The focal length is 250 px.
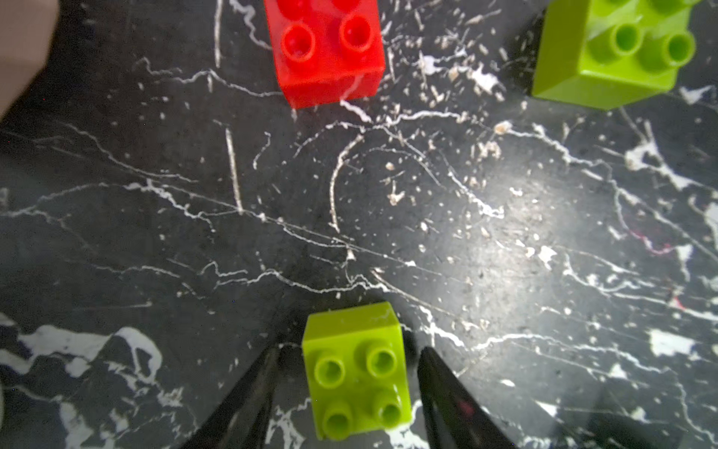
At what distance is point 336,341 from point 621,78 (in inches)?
4.57

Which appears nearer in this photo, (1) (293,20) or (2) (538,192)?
(1) (293,20)

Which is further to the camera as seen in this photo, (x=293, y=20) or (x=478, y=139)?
(x=478, y=139)

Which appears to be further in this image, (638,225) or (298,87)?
(638,225)

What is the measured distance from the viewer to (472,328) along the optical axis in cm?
10.0

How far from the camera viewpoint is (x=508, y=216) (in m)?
0.097

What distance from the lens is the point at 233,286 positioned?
0.094 metres

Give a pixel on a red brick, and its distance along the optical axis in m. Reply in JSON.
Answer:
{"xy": [326, 51], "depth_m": 0.071}

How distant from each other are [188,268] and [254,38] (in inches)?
3.20

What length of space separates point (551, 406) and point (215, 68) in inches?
7.12

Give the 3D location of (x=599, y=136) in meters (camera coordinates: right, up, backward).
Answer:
(0.096, 0.030, -0.096)

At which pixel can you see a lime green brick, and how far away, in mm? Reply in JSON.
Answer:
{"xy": [355, 373], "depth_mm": 79}

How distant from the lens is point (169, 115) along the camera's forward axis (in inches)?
3.48

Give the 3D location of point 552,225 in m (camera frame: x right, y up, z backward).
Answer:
(0.079, -0.002, -0.098)

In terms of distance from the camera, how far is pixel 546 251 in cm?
9.9

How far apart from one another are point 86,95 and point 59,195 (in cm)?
3.5

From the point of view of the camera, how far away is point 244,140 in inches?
3.56

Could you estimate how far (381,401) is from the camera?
0.076 meters

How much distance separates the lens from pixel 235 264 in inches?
3.69

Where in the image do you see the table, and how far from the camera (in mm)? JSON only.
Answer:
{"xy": [388, 195], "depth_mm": 94}
